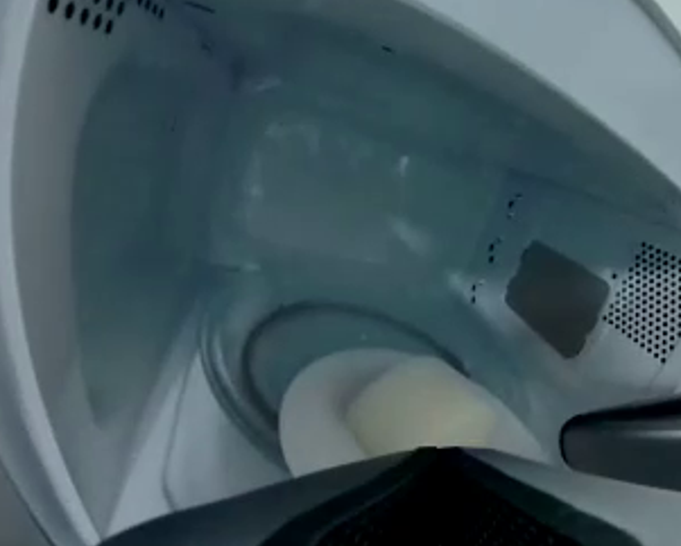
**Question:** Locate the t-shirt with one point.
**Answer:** not in this picture

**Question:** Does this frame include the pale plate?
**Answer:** yes

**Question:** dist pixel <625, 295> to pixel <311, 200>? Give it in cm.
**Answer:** 28.4

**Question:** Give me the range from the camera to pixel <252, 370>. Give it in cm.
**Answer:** 21.5

